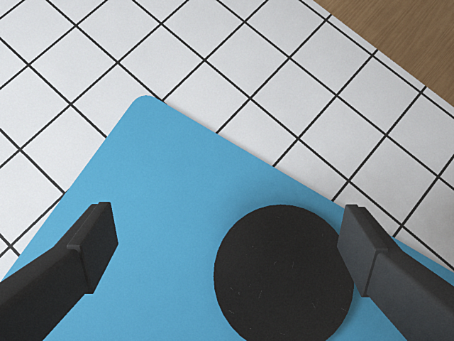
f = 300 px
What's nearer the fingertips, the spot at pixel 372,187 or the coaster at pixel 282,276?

the coaster

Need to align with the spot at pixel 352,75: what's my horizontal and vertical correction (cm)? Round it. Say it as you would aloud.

right by nine centimetres / up by five centimetres

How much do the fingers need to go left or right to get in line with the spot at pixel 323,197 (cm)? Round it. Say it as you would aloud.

right by six centimetres

